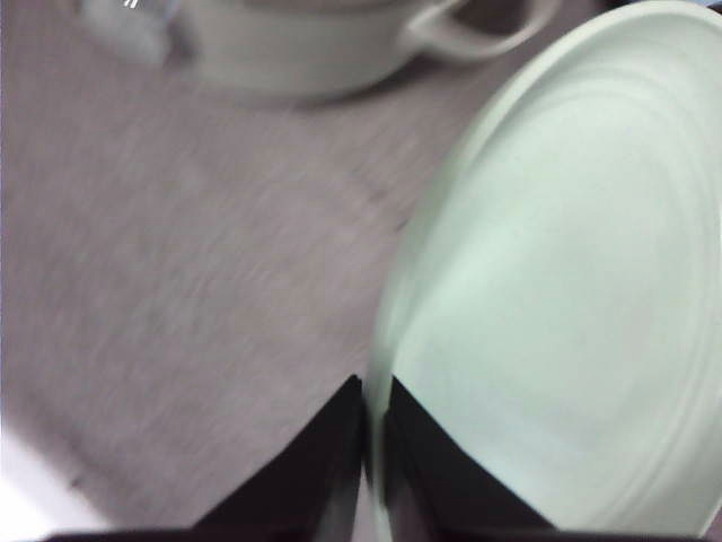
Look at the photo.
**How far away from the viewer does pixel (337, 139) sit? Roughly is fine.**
33 centimeters

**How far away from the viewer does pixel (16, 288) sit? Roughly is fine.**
28 centimeters

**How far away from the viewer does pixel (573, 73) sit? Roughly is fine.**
13 centimeters

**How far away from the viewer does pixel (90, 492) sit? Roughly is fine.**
29 centimeters

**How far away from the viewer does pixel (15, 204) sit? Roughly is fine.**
28 centimeters

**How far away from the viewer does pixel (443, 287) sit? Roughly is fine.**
14 centimeters

